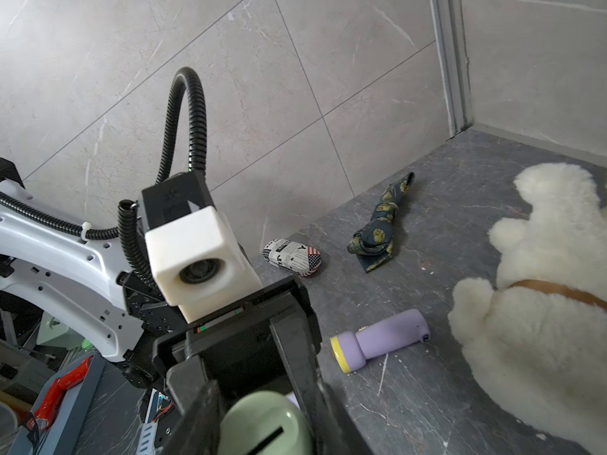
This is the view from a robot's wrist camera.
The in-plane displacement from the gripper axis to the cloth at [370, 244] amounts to 174 mm right and 129 mm down.
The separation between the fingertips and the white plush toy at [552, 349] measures 244 mm.
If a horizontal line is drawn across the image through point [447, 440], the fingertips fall above it.
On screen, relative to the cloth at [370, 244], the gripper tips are lower.
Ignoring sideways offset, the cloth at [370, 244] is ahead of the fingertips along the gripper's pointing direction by 361 mm.
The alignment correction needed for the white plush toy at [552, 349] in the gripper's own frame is 216 mm right and 73 mm down.
